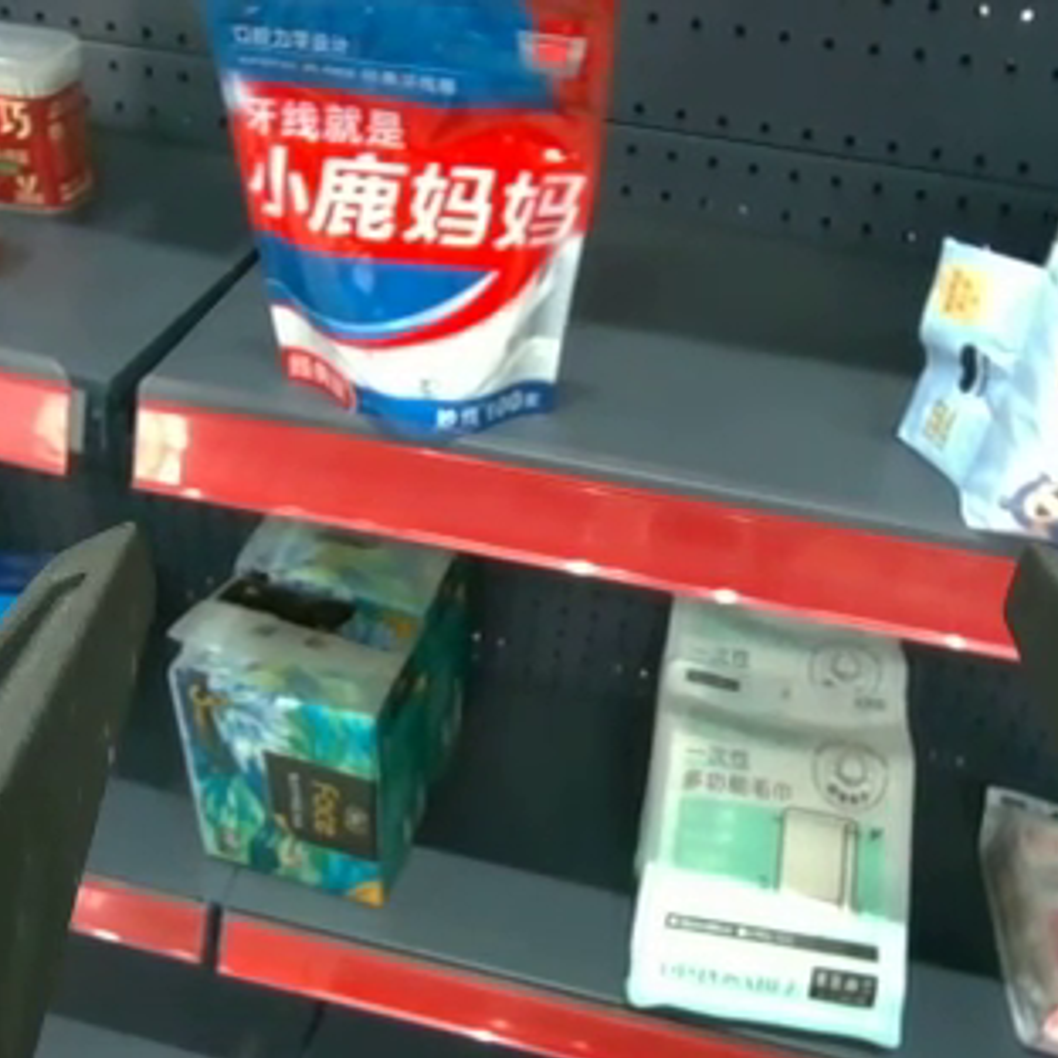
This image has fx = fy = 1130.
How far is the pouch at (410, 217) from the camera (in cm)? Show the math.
Actual size ≈ 13.6 cm
Opposite edges: (249, 217), (588, 217)
Size in the image = 588 - 249 = 339 px
Distance from the camera = focal length · actual size / size in the image = 1130 · 13.6 / 339 = 45.3 cm
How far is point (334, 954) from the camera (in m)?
0.715
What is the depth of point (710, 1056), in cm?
69.7
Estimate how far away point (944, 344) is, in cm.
46.4
